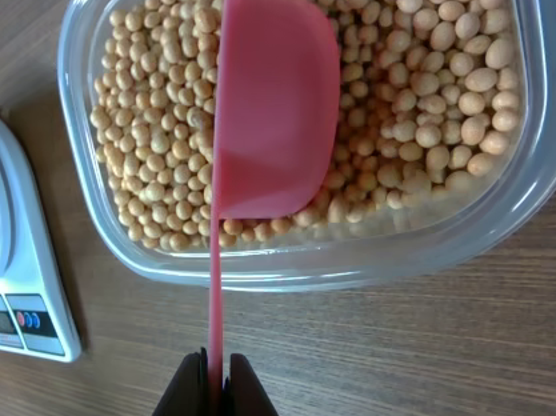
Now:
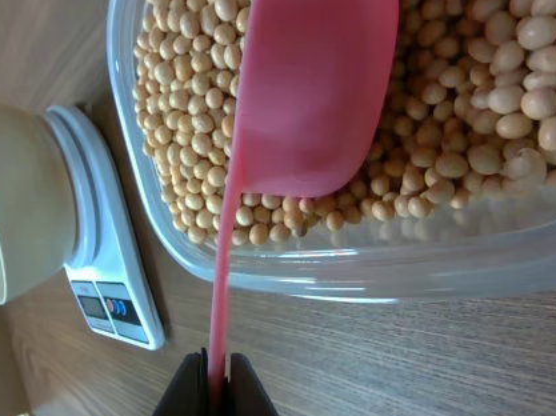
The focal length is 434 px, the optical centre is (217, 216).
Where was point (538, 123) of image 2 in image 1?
[426, 150]
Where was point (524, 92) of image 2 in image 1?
[417, 127]
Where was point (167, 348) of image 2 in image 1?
[83, 360]
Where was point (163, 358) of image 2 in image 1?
[78, 370]
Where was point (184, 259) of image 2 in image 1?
[130, 260]
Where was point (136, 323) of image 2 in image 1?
[51, 335]
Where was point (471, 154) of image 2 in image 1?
[380, 172]
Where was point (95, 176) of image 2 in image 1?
[12, 183]
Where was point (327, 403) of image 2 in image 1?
hidden
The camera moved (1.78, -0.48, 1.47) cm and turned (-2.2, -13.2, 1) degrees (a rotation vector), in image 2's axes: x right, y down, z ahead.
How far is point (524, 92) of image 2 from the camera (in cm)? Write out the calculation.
In image 1: (417, 127)
Lens distortion: small
With the camera's turn undone = (417, 127) rotated by (2.2, 13.2, -1) degrees = (556, 89)
Disparity in x = 556 - 524 = 32 px
Pixels from centre = 556 - 217 = 339 px
Depth = (focal length * move right - pixels from centre * move ahead) / disparity = (434 * 1.78 - 339 * 1.47) / 32 = (772.52 - 498.33) / 32 = 274.19 / 32 = 8.6 cm
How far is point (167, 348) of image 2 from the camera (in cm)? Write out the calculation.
In image 1: (83, 360)
Lens distortion: small
With the camera's turn undone = (83, 360) rotated by (2.2, 13.2, -1) degrees = (190, 337)
Disparity in x = 190 - 167 = 23 px
Pixels from centre = 190 - 217 = -27 px
Depth = (focal length * move right - pixels from centre * move ahead) / disparity = (434 * 1.78 - (-27) * 1.47) / 23 = (772.52 - (-39.69)) / 23 = 812.21 / 23 = 35.3 cm
